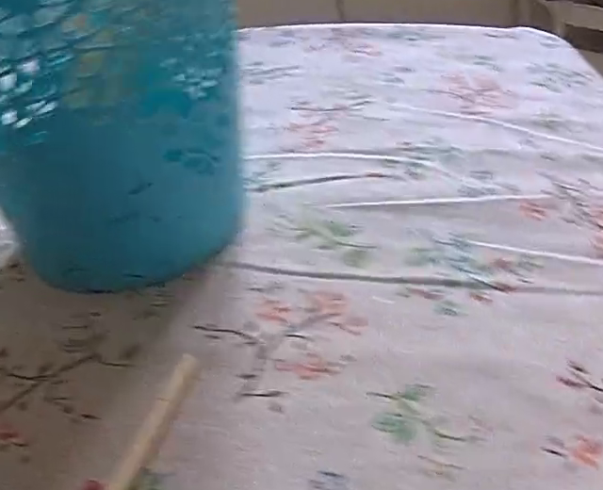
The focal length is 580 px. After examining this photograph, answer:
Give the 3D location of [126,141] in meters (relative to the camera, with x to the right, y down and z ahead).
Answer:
(-0.053, -0.034, 0.175)

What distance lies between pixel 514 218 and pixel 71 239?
0.583 feet

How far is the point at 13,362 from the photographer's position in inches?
7.31

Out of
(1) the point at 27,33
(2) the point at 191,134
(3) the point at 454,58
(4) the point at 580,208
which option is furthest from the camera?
(3) the point at 454,58

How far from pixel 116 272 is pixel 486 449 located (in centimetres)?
14.1

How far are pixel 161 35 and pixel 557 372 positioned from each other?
0.521ft

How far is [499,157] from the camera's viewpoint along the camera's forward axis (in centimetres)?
27.4

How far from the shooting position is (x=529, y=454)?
0.15 metres

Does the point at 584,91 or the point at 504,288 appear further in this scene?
the point at 584,91

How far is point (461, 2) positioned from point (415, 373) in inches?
44.23

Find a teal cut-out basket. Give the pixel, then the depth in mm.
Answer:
(73, 117), 162 mm

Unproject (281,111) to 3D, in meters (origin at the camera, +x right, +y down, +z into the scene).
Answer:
(-0.009, -0.075, 0.320)

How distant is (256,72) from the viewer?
1.209 ft

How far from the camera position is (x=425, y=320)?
19.4 cm

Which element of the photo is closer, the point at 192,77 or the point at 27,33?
the point at 27,33

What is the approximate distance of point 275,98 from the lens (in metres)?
0.33

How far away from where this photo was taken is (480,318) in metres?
0.19

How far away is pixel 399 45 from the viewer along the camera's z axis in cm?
39.1
